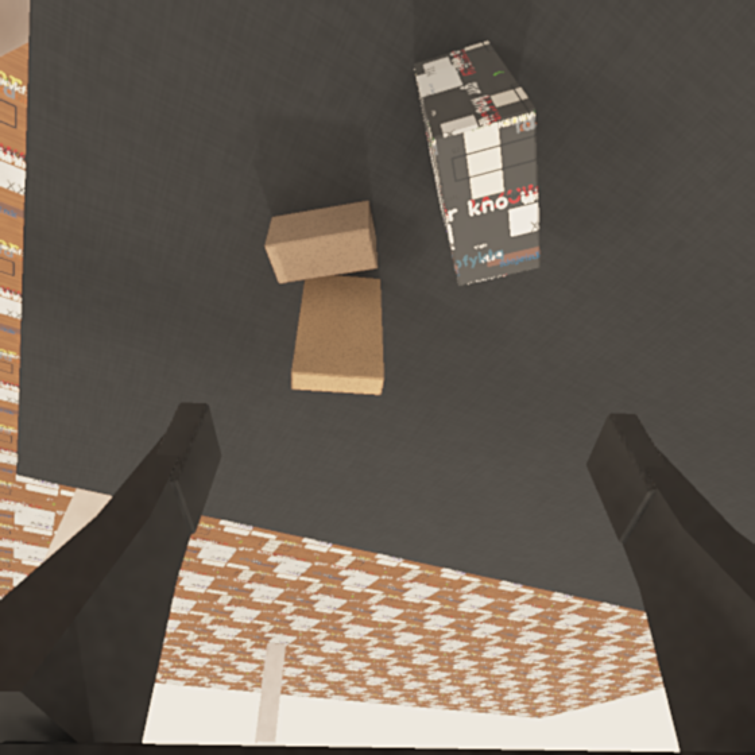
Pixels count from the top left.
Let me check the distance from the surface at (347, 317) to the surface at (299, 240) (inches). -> 1.9
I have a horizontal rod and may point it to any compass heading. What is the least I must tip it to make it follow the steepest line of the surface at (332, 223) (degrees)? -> 90
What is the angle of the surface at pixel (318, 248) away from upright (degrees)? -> 90
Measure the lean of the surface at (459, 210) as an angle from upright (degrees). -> 90
